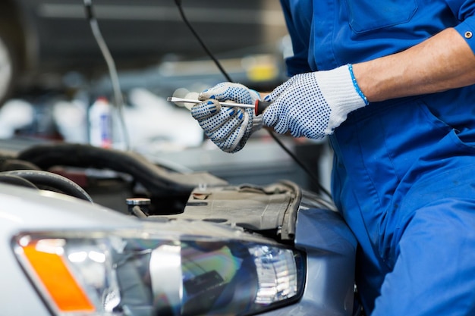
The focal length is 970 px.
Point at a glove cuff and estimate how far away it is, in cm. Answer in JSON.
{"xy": [341, 95], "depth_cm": 145.6}
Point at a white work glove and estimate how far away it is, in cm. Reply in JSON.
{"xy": [313, 103], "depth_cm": 146.7}
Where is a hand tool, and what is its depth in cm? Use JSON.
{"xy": [255, 106], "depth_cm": 153.0}
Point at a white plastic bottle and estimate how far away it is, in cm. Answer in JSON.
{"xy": [100, 123], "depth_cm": 430.7}
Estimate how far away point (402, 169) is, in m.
1.476
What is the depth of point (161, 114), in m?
5.842
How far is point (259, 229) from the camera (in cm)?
143.7
